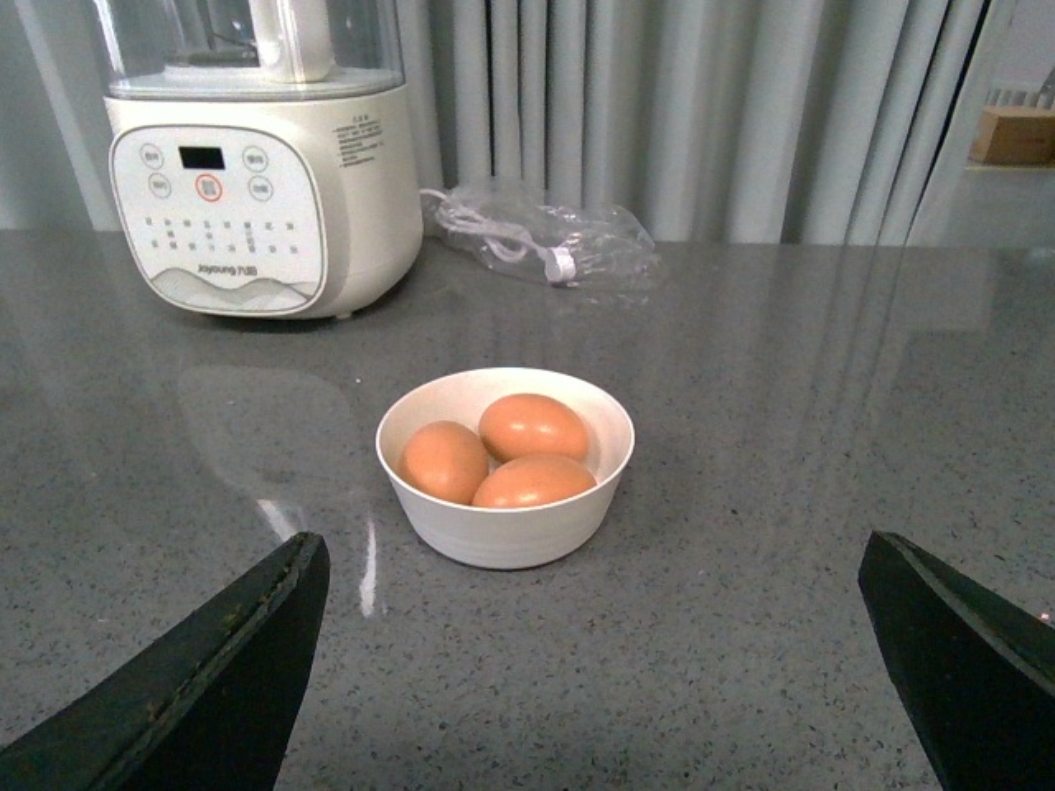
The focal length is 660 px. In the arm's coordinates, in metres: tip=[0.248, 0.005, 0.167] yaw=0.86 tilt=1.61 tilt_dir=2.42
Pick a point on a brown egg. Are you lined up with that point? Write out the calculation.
Brown egg: at (536, 478)
Where the gripper would land, going straight down: below the image
Offset right in the image ≈ -0.006 m
Offset up in the image ≈ 0.152 m
Image right, in the arm's axes = (cos(yaw), sin(yaw)) = (cos(0.86), sin(0.86)) = (0.652, 0.758)
Image up, in the arm's axes = (-sin(yaw), cos(yaw)) = (-0.758, 0.652)
Move = offset right · image right + offset up · image up = -0.006 · (0.652, 0.758) + 0.152 · (-0.758, 0.652) = (-0.119, 0.095) m
Target = tip + move = (0.248, 0.005) + (-0.119, 0.095) = (0.129, 0.100) m
Length of the move = √((-0.119)² + 0.095²) = 0.152 m
Lined up (within 0.02 m)? 0.152 ≥ 0.02, so no
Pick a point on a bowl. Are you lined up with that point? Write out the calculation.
Bowl: at (478, 536)
Where the gripper would land, going straight down: below the image
Offset right in the image ≈ -0.030 m
Offset up in the image ≈ 0.133 m
Image right, in the arm's axes = (cos(yaw), sin(yaw)) = (cos(0.86), sin(0.86)) = (0.652, 0.758)
Image up, in the arm's axes = (-sin(yaw), cos(yaw)) = (-0.758, 0.652)
Move = offset right · image right + offset up · image up = -0.030 · (0.652, 0.758) + 0.133 · (-0.758, 0.652) = (-0.120, 0.064) m
Target = tip + move = (0.248, 0.005) + (-0.120, 0.064) = (0.128, 0.069) m
Length of the move = √((-0.120)² + 0.064²) = 0.136 m
Lined up (within 0.02 m)? 0.136 ≥ 0.02, so no
